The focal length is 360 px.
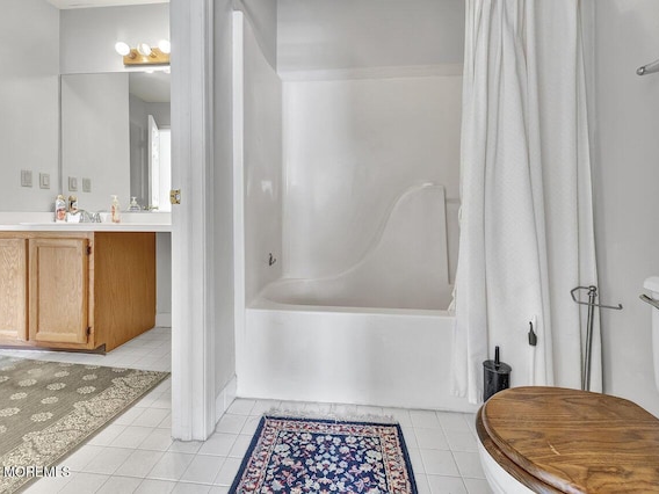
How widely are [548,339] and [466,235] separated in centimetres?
47

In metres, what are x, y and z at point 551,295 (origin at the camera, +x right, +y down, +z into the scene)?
(0.86, 0.19, 1.38)

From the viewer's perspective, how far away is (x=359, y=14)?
2491mm

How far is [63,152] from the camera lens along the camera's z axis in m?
2.77

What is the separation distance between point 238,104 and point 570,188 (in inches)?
57.5

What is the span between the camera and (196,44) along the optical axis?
1323 millimetres

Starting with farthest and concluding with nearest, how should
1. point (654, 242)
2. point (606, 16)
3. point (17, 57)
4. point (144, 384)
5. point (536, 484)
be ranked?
point (17, 57), point (144, 384), point (606, 16), point (654, 242), point (536, 484)

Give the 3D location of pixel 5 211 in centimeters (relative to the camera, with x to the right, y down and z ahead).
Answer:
(-218, -24, 240)

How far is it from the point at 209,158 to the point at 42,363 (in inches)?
71.0

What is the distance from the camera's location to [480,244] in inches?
54.5

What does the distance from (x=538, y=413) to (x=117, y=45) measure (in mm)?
3292

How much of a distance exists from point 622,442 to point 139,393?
190 cm

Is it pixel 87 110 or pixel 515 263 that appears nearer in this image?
pixel 515 263

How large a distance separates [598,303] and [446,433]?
780mm

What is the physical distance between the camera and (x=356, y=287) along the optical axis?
2.40 meters

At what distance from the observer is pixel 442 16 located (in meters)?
2.45

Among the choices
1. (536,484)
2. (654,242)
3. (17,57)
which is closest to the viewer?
(536,484)

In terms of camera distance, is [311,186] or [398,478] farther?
[311,186]

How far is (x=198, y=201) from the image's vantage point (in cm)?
137

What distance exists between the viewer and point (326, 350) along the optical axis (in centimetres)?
170

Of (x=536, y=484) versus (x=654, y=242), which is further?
(x=654, y=242)

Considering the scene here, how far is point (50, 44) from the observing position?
268cm

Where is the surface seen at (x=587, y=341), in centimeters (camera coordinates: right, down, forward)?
(97, 36, 135)
